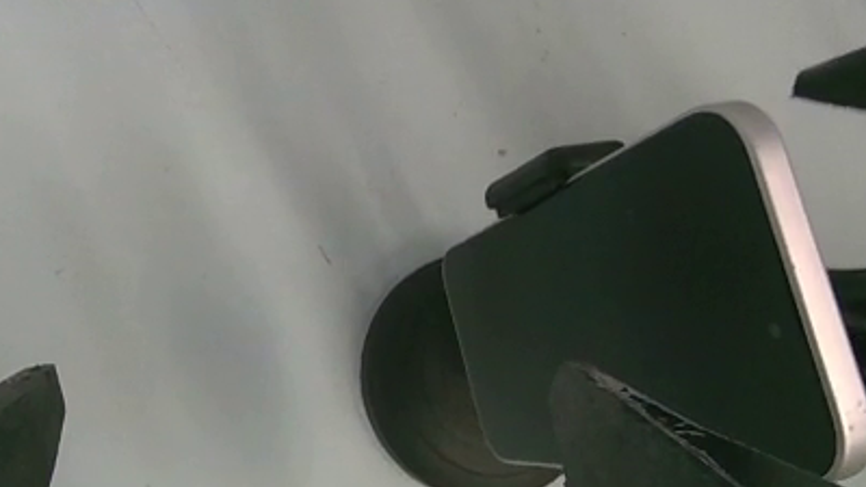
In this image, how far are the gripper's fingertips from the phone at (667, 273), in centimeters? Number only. 8.2
